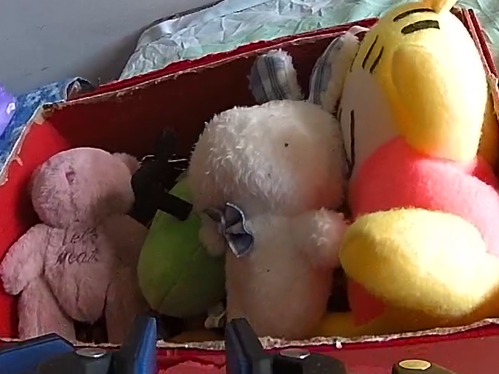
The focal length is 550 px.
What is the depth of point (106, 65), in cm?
84.5
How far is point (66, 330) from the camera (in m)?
0.321
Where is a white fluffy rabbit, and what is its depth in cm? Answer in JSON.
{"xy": [271, 201], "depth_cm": 24.0}
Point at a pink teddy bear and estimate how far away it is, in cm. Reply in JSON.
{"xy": [72, 246], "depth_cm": 32.8}
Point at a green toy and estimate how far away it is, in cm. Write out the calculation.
Location: (175, 259)
Opposite edges: (181, 220), (181, 317)
Apparent size = 317 − 220 = 97 px
Real size ≈ 5.2 cm
Depth = focal length × real size / apparent size = 550 × 5.2 / 97 = 29.5 cm
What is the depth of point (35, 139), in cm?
38.0
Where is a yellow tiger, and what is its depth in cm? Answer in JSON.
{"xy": [419, 187], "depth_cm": 18.9}
